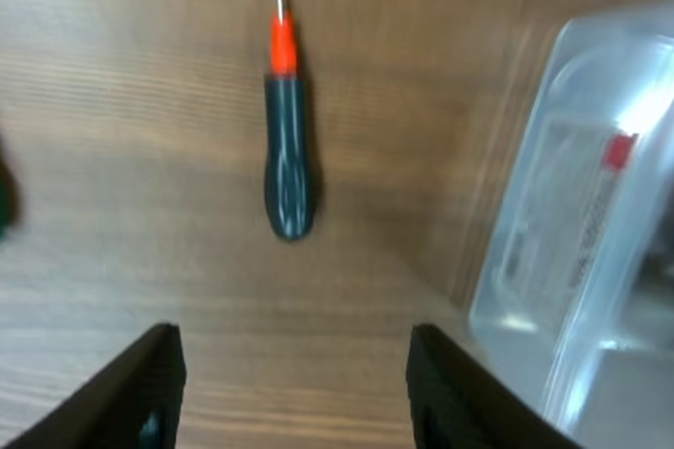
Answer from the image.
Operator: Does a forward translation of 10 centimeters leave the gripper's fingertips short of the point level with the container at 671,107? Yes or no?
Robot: yes
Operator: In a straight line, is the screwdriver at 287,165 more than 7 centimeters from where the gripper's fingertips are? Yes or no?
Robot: yes
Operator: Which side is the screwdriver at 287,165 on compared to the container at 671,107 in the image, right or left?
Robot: left
